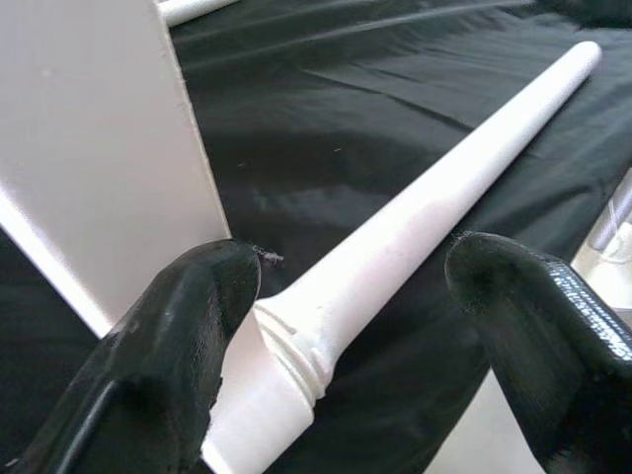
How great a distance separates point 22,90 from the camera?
6.2 cm

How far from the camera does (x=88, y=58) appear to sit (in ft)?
0.21

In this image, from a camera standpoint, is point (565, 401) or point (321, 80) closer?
point (565, 401)

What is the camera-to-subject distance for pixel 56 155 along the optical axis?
6.7 cm

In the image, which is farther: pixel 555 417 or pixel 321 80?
pixel 321 80

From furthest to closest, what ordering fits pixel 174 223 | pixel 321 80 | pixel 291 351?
pixel 321 80 > pixel 291 351 > pixel 174 223

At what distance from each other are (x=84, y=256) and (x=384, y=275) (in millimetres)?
126

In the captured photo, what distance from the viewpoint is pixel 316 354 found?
14.8 centimetres

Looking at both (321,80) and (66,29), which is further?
(321,80)

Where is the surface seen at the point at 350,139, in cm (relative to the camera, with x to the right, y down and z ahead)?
(2.2, -6.9, 29.8)

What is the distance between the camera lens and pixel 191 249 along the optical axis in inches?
3.07

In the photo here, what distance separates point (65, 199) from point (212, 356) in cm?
3.8

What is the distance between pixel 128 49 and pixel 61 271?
0.04m

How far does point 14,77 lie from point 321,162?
229mm

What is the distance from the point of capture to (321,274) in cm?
17.1

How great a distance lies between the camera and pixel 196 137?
3.19 inches

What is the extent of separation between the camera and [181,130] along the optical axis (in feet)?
0.26

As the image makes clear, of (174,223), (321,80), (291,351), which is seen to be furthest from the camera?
(321,80)

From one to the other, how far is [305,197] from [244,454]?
0.530ft

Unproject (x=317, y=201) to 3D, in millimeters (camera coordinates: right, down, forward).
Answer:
(-2, -20, 255)

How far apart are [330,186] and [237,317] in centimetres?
18.9

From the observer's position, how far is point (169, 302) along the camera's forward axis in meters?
0.07

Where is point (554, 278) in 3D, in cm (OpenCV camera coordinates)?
(4.0, 0.8, 6.9)
